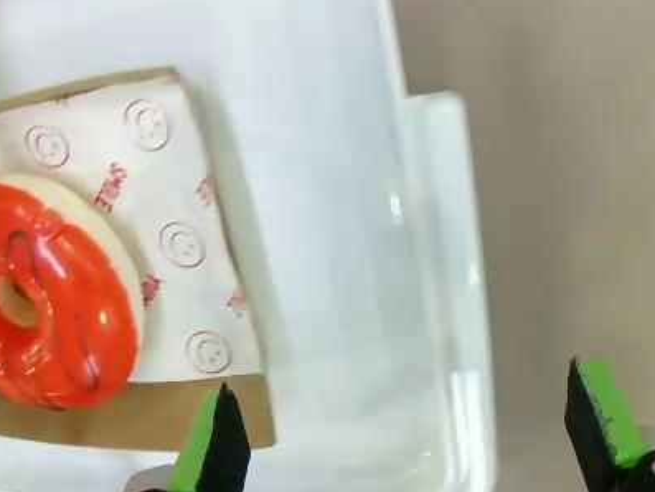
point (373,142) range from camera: 18.3 centimetres
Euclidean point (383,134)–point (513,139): 4.4 centimetres
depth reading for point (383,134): 18.1 centimetres
